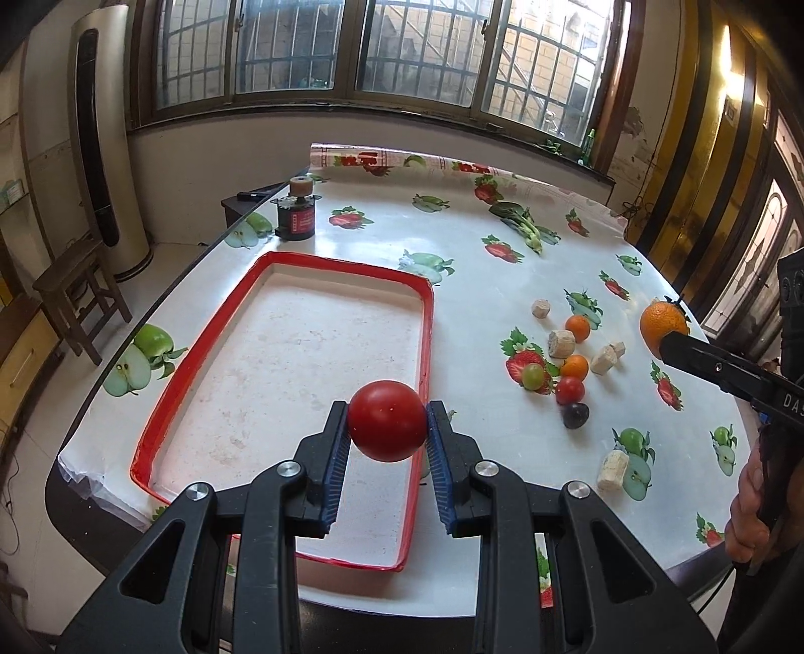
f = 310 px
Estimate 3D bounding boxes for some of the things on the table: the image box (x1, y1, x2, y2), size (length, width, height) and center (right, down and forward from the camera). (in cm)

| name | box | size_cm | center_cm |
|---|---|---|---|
| dark purple grape | [561, 402, 590, 430] | [2.9, 1.9, 2.3] | [17.3, 9.1, 26.6] |
| green grape | [522, 363, 546, 391] | [2.5, 1.9, 2.1] | [13.4, 5.4, 29.6] |

